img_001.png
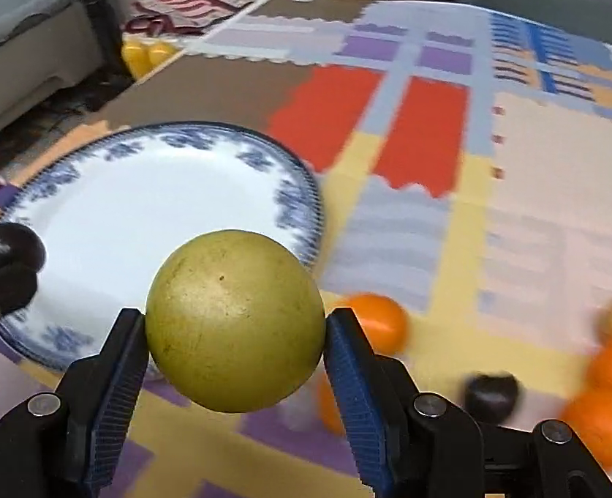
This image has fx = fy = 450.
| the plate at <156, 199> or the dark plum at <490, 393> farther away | The plate. |
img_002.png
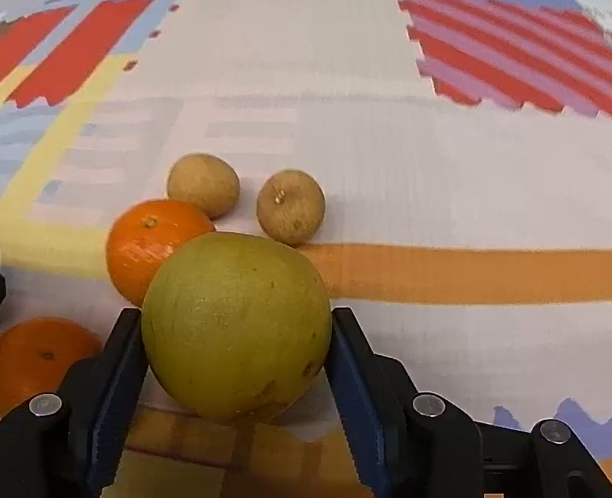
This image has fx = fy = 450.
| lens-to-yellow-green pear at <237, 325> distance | 9.7 cm. |
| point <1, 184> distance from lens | 19.5 cm. |
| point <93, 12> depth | 33.7 cm. |
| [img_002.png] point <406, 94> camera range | 23.5 cm. |
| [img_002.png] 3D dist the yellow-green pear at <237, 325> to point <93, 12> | 37.7 cm. |
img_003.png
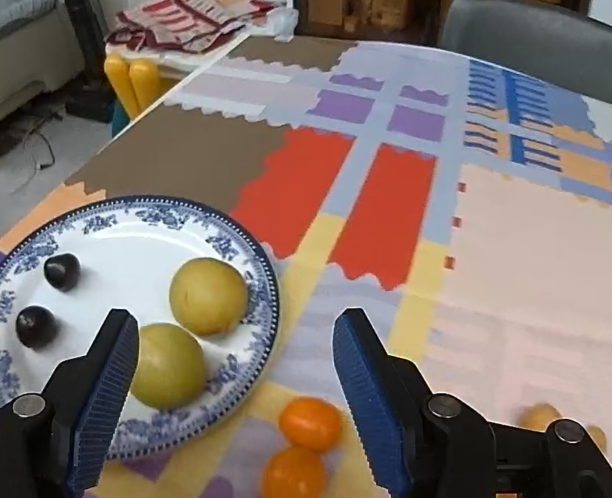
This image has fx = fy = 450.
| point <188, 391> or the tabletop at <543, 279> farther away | The tabletop at <543, 279>. |
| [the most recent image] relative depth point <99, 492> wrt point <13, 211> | -118.9 cm. |
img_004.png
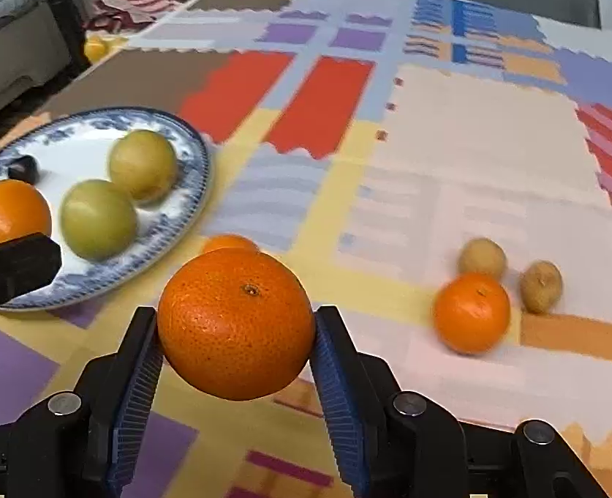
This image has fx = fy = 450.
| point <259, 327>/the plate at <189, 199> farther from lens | The plate at <189, 199>. |
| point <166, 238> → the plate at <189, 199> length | 3.6 cm. |
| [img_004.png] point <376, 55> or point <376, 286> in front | Point <376, 286>. |
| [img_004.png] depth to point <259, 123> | 36.4 cm. |
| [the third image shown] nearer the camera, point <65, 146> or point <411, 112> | Point <411, 112>. |
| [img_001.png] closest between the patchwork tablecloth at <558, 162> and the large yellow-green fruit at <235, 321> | The large yellow-green fruit. |
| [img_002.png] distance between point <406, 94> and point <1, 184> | 22.5 cm. |
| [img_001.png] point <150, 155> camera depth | 31.6 cm. |
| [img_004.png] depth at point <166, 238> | 25.9 cm. |
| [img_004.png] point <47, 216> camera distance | 14.2 cm. |
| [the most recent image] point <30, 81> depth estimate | 175.2 cm. |
